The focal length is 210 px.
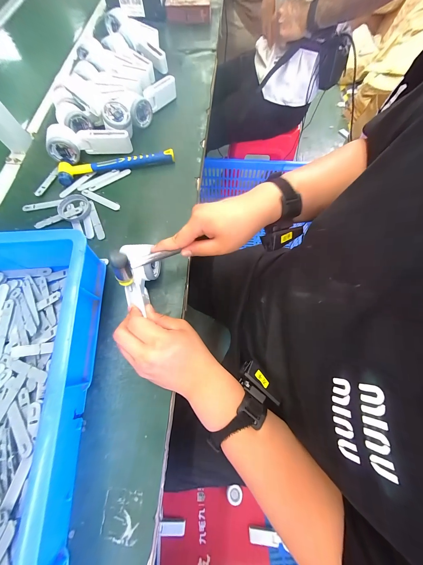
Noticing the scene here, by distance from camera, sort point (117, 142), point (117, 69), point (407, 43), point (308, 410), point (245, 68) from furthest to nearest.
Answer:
point (407, 43), point (245, 68), point (117, 69), point (117, 142), point (308, 410)

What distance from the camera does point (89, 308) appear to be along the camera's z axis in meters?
0.32

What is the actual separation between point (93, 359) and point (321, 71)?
1.06 metres

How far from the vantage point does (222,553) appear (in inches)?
29.90

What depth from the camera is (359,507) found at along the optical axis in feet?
0.59

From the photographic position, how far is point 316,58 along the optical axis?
0.67m

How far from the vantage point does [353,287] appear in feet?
0.73

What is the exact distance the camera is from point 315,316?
0.848 feet

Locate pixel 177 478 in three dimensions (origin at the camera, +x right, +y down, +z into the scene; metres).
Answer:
(-0.066, 0.377, 0.398)

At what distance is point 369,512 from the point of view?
0.17m

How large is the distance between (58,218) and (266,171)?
86.6cm

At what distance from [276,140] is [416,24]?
166.8 centimetres

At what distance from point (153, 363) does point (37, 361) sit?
0.20 metres

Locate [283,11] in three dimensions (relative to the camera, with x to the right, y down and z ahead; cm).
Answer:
(20.4, -76.6, 58.5)

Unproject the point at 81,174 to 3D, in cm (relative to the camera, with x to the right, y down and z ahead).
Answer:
(-28.0, -23.1, 44.3)

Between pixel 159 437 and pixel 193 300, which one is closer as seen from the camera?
pixel 159 437

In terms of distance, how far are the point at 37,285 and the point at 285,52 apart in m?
0.96

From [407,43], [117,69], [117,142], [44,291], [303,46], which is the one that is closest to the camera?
[44,291]

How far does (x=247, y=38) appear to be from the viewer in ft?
3.72

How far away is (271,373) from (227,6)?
172.0 centimetres

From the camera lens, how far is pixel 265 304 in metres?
0.37

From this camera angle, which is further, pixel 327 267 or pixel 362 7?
pixel 362 7

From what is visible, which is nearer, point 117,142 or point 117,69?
point 117,142
